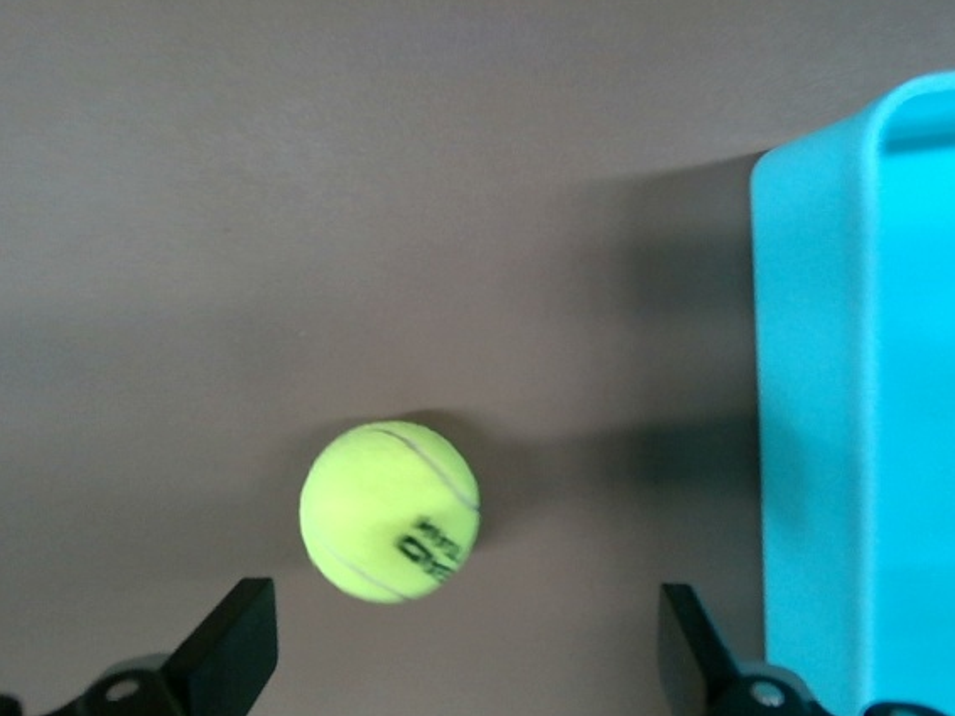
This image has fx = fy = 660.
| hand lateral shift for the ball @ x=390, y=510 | 3 centimetres to the left |
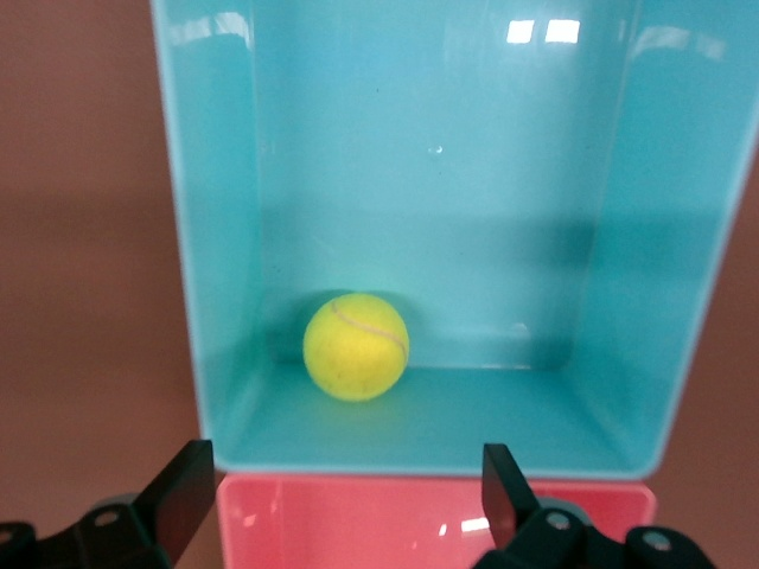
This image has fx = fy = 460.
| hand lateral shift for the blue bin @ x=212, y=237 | 7 centimetres to the left |
